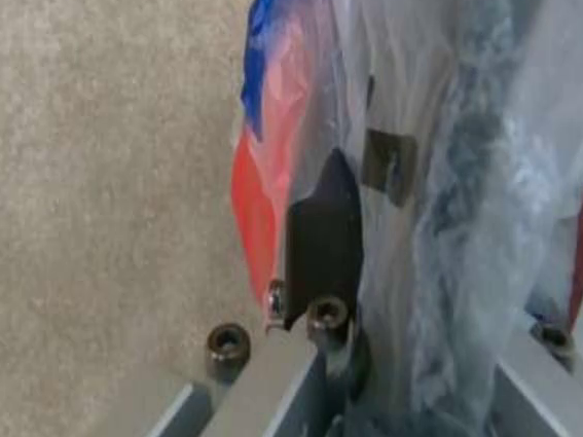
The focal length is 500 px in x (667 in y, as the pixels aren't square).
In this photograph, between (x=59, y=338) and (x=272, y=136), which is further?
(x=59, y=338)

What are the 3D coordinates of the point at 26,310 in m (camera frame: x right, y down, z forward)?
(-0.208, 0.054, 0.400)

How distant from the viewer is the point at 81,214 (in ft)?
1.367

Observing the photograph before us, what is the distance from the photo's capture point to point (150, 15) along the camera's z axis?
0.454m

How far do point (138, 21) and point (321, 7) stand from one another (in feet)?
1.201

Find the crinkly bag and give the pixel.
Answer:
(471, 25)

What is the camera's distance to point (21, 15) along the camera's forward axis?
1.422 feet

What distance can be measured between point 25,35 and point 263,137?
14.68 inches

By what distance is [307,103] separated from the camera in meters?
0.133

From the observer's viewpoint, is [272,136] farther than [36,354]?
No

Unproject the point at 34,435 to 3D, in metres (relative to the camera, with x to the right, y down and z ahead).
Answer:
(-0.194, 0.123, 0.386)

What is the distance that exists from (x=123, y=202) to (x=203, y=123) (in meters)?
0.085

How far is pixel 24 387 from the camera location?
1.283ft

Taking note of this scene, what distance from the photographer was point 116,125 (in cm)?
43.3

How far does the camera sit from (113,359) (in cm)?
40.3

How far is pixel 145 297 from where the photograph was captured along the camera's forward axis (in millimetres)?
415

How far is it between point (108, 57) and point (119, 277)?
0.147 meters
